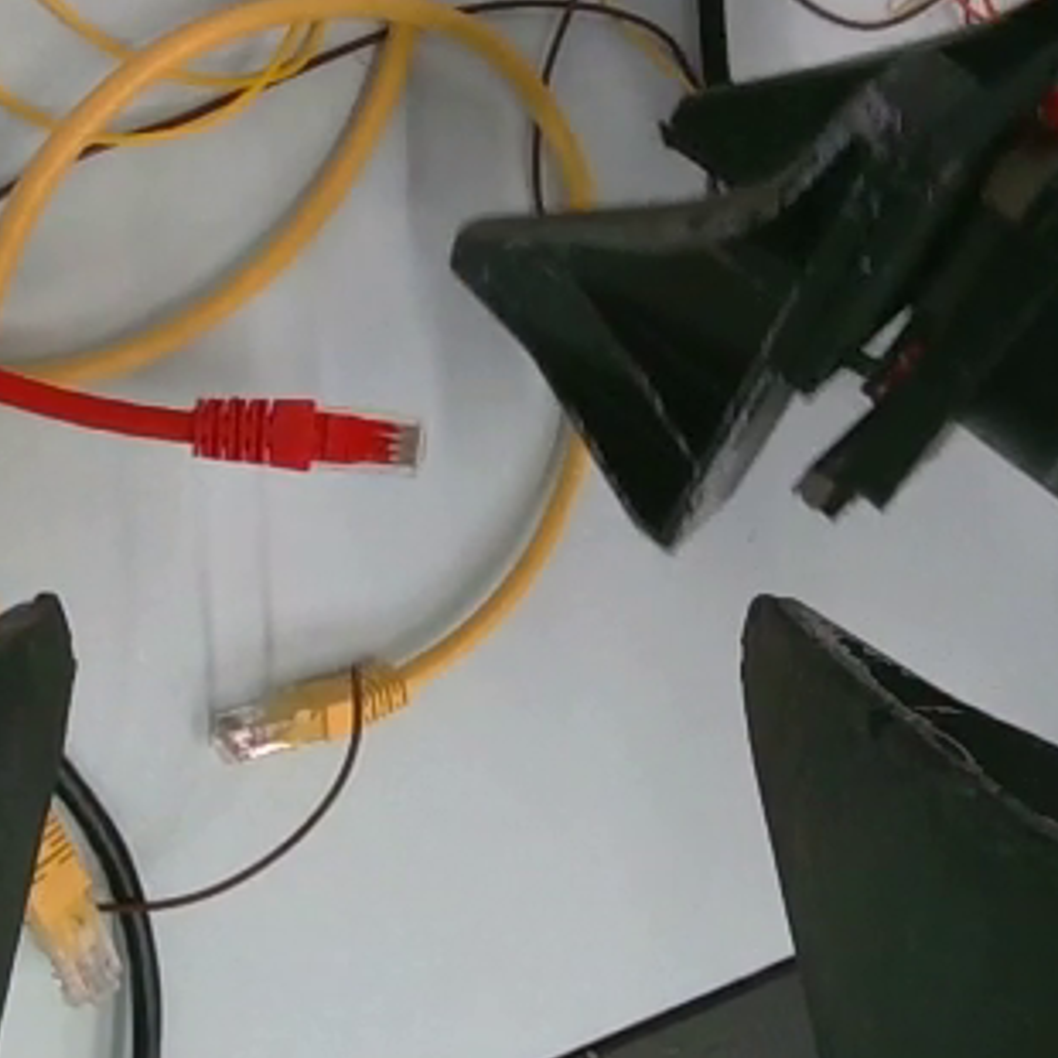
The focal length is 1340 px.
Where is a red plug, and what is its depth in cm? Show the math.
Location: (288, 435)
Endpoints: (196, 435), (421, 435)
Apparent size = 421 − 196 = 225 px
Real size ≈ 4.2 cm
Depth = focal length × real size / apparent size = 1340 × 4.2 / 225 = 25.0 cm
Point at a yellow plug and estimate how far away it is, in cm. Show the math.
Location: (312, 715)
Endpoints: (217, 741), (407, 686)
Apparent size = √((407 − 217)² + (741 − 686)²) = 198 px
Real size ≈ 4.4 cm
Depth = focal length × real size / apparent size = 1340 × 4.4 / 198 = 29.8 cm
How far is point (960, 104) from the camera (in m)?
0.187
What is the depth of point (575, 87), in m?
0.314
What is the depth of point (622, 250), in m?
0.243
